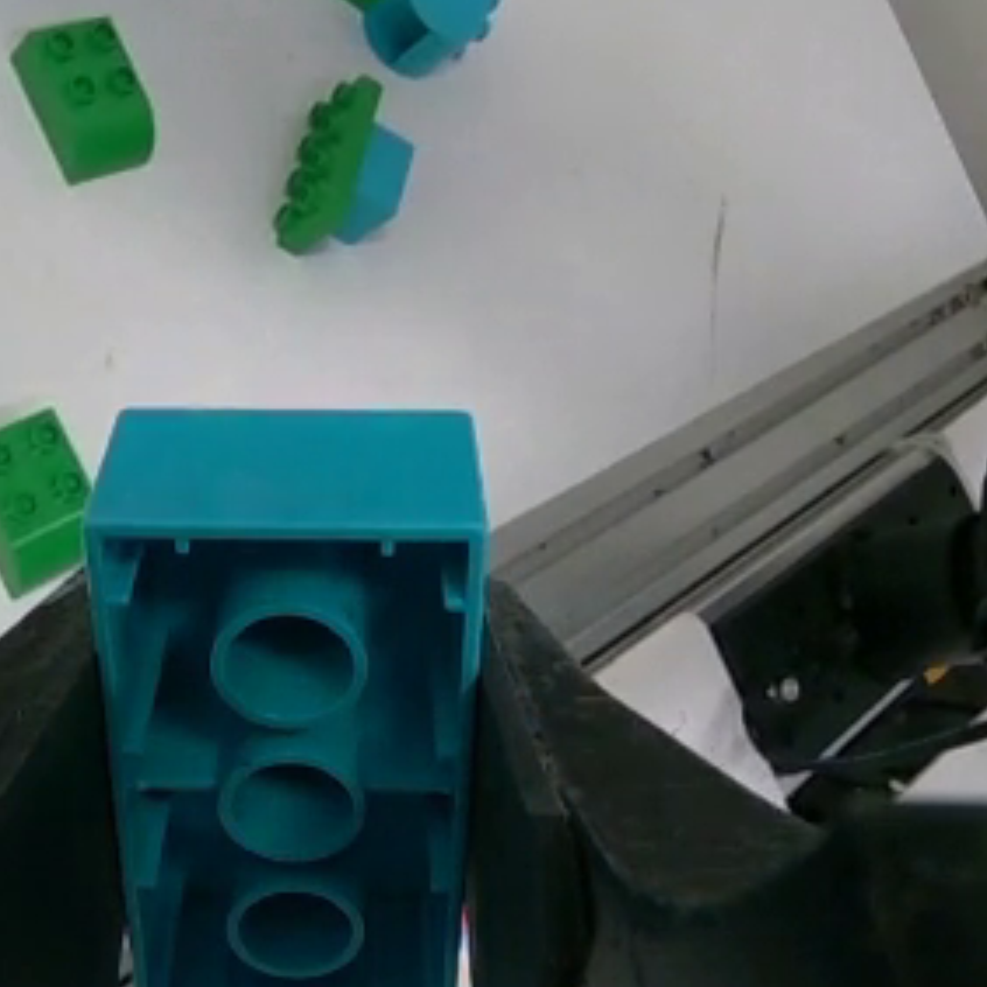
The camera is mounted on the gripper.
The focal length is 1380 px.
If a hook dragged the green brick at (82, 82) horizontally until it reached the nearer side edge of the picture, would it move left or right?
Answer:
Left.
Moving the green brick at (82, 82) the greatest distance sideways to touch a side border, which border, right or left, would it touch?
Answer:
Right.
